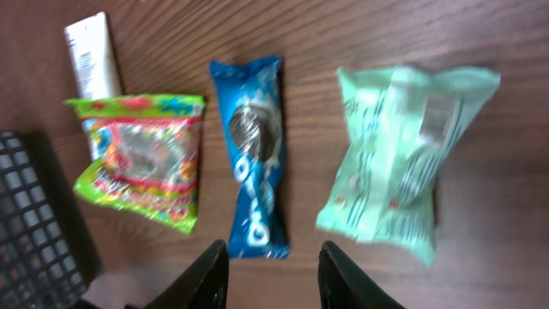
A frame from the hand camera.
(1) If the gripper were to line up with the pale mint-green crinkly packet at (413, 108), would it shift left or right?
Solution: That's right.
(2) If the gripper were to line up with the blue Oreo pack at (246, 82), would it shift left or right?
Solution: That's left.
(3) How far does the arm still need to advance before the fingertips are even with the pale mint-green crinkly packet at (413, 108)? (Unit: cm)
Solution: 7.8 cm in the pointing direction.
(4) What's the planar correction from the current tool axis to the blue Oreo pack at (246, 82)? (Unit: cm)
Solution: Go 2.0 cm left and 3.2 cm up.
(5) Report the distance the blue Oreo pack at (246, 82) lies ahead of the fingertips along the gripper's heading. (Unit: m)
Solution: It's 0.143 m.
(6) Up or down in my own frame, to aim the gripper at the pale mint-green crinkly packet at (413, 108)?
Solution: The gripper should go up.
